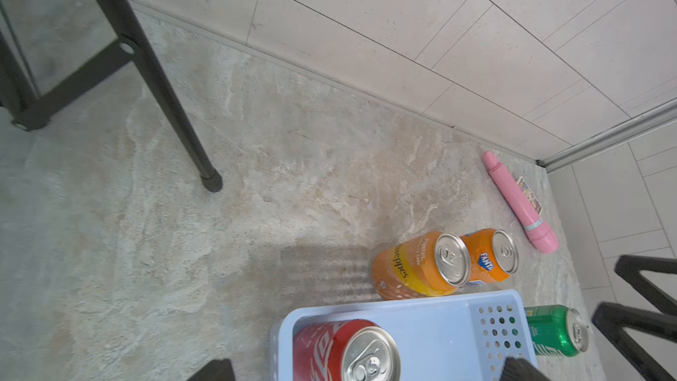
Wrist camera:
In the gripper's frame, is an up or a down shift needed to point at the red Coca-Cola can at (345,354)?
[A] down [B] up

A

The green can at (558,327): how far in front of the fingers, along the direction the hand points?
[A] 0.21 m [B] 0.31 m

A

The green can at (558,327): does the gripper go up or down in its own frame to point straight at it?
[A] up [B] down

B

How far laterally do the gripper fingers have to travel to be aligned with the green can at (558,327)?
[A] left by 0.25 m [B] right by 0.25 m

B

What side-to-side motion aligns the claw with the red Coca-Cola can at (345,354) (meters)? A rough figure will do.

Left by 0.02 m.

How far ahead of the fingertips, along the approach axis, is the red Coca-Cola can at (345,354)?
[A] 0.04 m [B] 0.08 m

B

